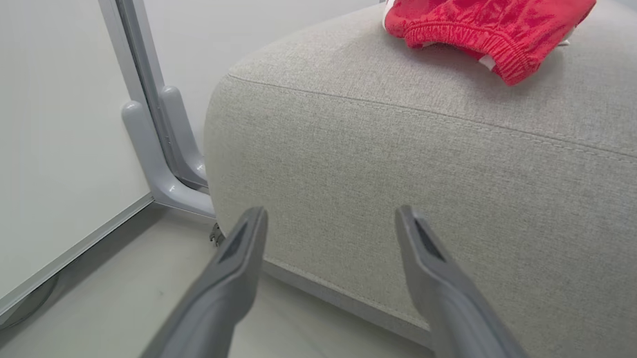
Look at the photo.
Q1. Depth of the grey seat at (521, 229) from the viewer?
A1. 23.7 cm

Q2. How far into the scene is the point at (182, 341), counting from the camera?
A2. 6.6 cm

Q3. Tell me the depth offset from the point at (308, 173) to the point at (173, 248).
A3. 29.9 cm

Q4. What is the Euclidean distance between the point at (401, 350) and the grey seat at (521, 229)?
A4. 28.5 cm

